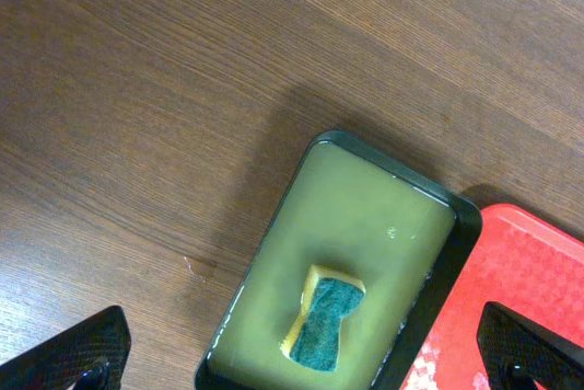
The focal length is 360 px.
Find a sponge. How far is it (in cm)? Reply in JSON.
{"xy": [333, 291], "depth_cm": 33.5}
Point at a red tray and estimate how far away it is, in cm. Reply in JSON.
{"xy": [532, 270], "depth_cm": 39.6}
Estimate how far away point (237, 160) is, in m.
0.334
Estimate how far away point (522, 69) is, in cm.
37.1
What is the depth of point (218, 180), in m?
0.333
